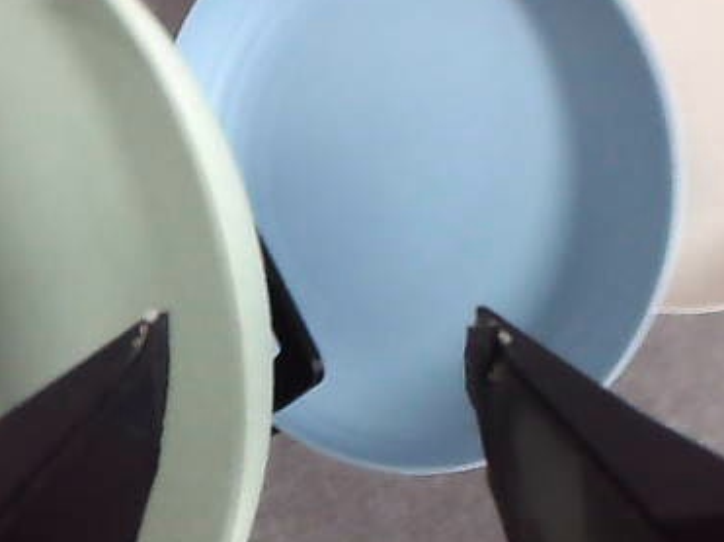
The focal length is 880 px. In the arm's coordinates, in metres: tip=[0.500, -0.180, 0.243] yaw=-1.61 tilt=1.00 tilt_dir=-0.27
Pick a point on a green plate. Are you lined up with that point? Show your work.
Green plate: pixel (12, 221)
Spot straight below the gripper: (234, 438)
Gap right in the picture ≈ -0.051 m
Gap up in the picture ≈ 0.076 m
Picture right, in the arm's axes = (cos(yaw), sin(yaw)) = (cos(-1.61), sin(-1.61)) = (-0.039, -0.999)
Picture up, in the arm's axes = (-sin(yaw), cos(yaw)) = (0.999, -0.039)
Move = gap right · picture right + gap up · picture up = -0.051 · (-0.039, -0.999) + 0.076 · (0.999, -0.039) = (0.078, 0.048) m
Target = tip + move = (0.500, -0.180) + (0.078, 0.048) = (0.578, -0.132) m
Distance to move = √(0.078² + 0.048²) = 0.092 m
Lined up (within 0.02 m)? 0.092 ≥ 0.02, so no
